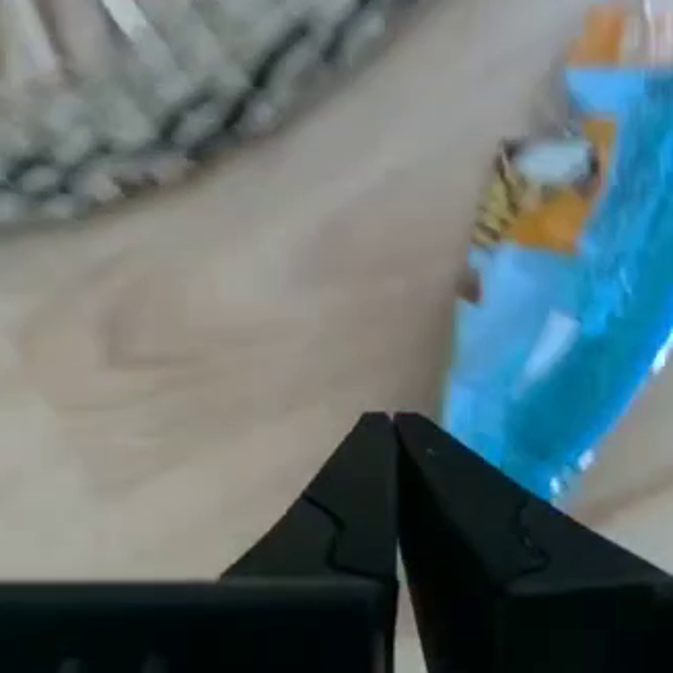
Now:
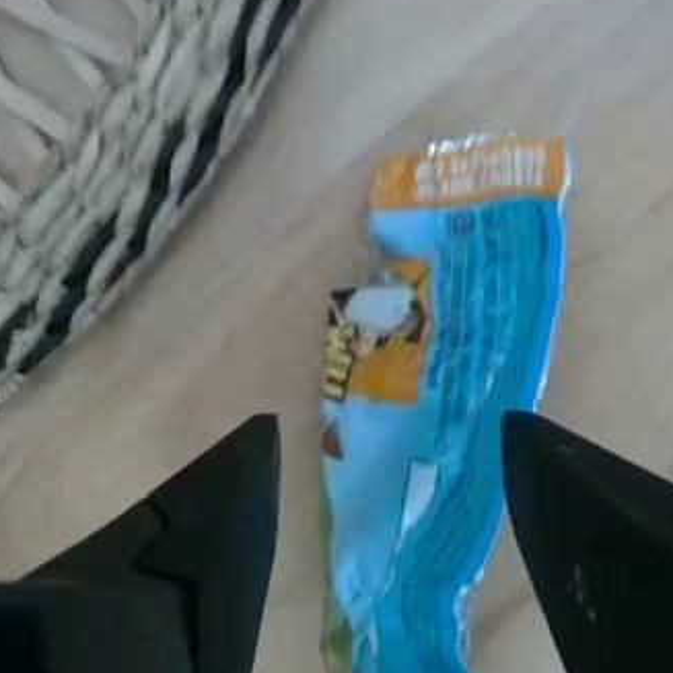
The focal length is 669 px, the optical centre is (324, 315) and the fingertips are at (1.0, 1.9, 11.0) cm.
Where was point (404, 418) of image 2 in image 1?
[557, 269]
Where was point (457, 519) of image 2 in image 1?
[581, 388]
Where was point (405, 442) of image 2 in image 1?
[551, 291]
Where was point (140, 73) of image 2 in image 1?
out of view
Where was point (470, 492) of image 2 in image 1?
[603, 359]
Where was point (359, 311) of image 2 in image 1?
[529, 165]
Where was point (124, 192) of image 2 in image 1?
out of view
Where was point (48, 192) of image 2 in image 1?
out of view
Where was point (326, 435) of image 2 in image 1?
[463, 281]
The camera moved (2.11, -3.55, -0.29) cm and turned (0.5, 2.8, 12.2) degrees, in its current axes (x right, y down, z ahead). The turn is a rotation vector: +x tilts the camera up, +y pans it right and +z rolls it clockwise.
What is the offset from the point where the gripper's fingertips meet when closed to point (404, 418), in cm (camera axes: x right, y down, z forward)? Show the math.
In image 1: (557, 269)
Lens distortion: small
Without the rotation = (557, 269) rotated by (-0.5, -2.8, -12.2) degrees = (507, 231)
Disparity in y = 231 - 418 = -187 px
Pixels from centre = 231 - 315 = -84 px
Depth = (focal length * move down - pixels from centre * move ahead) / disparity = (669 * (-3.55) - (-84) * (-0.29)) / (-187) = (-2374.95 - 24.36) / (-187) = -2399.31 / (-187) = 12.8 cm
Right of the camera = (x - centre x) * depth / focal length = (404 - 324) * 12.8 / 669 = 1.5 cm
Down from the camera = (y - centre y) * depth / focal length = (418 - 315) * 12.8 / 669 = 2.0 cm
Offset = (right, down, depth) - fingertips = (1.5, 2.0, 12.8) - (1.0, 1.9, 11.0) = (0.5, 0.1, 1.8) cm
Between the fingers? no
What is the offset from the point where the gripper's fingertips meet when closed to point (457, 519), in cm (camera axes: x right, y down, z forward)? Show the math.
In image 1: (581, 388)
Lens distortion: small
Without the rotation = (581, 388) rotated by (-0.5, -2.8, -12.2) degrees = (555, 341)
Disparity in y = 341 - 519 = -178 px
Pixels from centre = 341 - 315 = 26 px
Depth = (focal length * move down - pixels from centre * move ahead) / disparity = (669 * (-3.55) - 26 * (-0.29)) / (-178) = (-2374.95 - (-7.54)) / (-178) = -2367.41 / (-178) = 13.3 cm
Right of the camera = (x - centre x) * depth / focal length = (457 - 324) * 13.3 / 669 = 2.6 cm
Down from the camera = (y - centre y) * depth / focal length = (519 - 315) * 13.3 / 669 = 4.1 cm
Offset = (right, down, depth) - fingertips = (2.6, 4.1, 13.3) - (1.0, 1.9, 11.0) = (1.6, 2.2, 2.3) cm
Between the fingers? no
